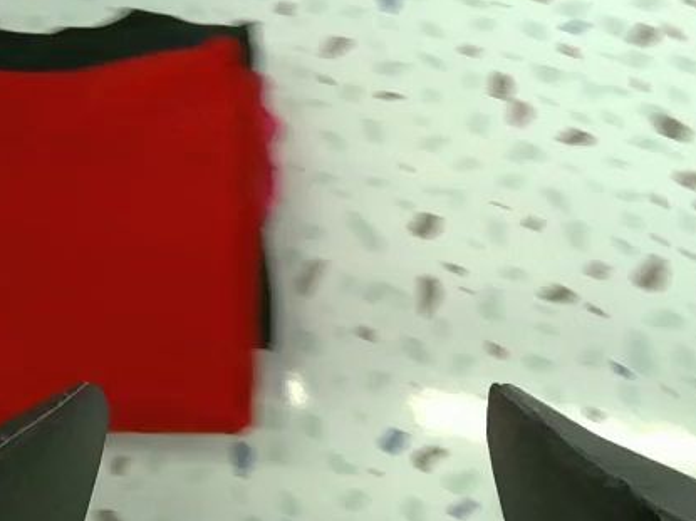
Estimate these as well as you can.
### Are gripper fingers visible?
Yes, two dark gripper fingers are visible at the bottom.

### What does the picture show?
Folded red fabric lies over black fabric, with a bit of pink showing, on a pale surface between two dark gripper fingers.

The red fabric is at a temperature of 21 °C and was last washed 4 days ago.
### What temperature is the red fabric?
The red fabric is at 21 °C.

### Distance of the spot at column 629, row 272 from camera < 240 mm? Answer in JSON.
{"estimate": false}

### In this image, is the folded black t-shirt at column 34, row 39 over 900 mm away from the camera? Answer in JSON.
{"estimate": false}

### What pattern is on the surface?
It has scattered speckles in brown, grey-green and blue.

